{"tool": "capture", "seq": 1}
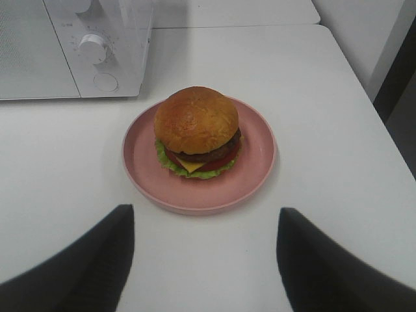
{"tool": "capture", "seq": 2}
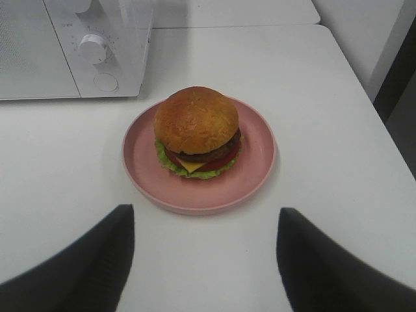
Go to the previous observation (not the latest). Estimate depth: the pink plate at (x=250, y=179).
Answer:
approx. 41.9 centimeters
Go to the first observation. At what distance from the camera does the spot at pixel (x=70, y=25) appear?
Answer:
approx. 42.8 centimeters
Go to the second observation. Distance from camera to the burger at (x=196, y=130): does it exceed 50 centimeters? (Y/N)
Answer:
N
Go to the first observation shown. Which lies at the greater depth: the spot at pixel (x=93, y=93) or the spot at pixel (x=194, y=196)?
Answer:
the spot at pixel (x=93, y=93)
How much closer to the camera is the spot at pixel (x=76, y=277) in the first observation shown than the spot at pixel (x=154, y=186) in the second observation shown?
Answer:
33.8 centimeters
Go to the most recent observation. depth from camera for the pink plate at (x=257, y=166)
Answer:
approx. 43.4 centimeters
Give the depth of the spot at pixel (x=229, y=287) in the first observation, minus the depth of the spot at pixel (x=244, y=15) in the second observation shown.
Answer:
-38.3 centimeters
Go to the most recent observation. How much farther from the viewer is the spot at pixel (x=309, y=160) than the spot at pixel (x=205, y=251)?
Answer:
approx. 8.4 centimeters
